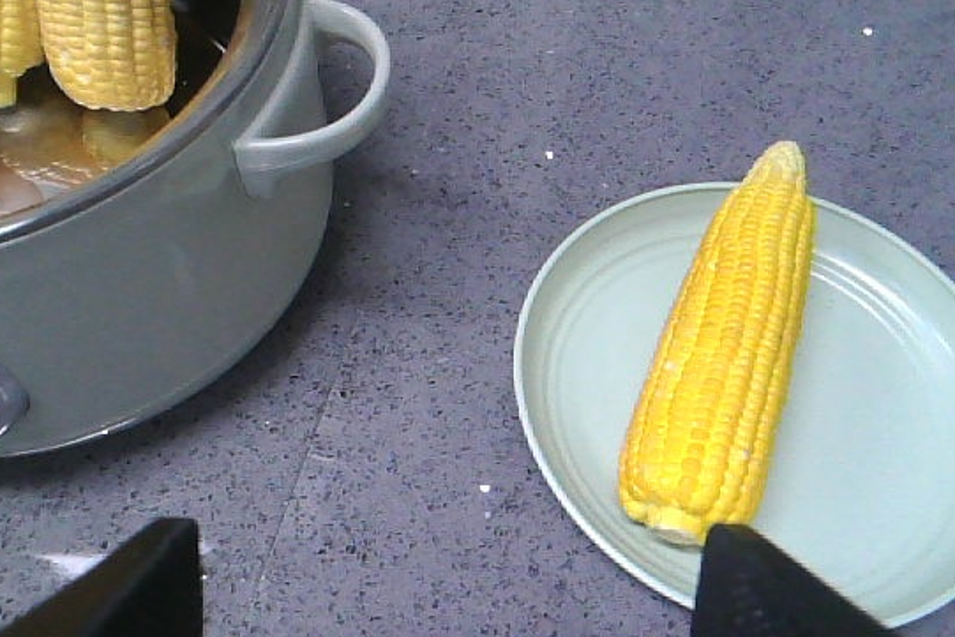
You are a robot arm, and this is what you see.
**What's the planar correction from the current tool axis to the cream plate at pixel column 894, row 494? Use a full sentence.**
To line the gripper up with the cream plate at pixel column 894, row 494 in its own frame, it should move 17.0 centimeters to the right and 9.9 centimeters down.

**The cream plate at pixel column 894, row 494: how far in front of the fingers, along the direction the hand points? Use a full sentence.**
The cream plate at pixel column 894, row 494 lies ahead of the gripper tips, along the gripper axis, by 19.8 centimeters.

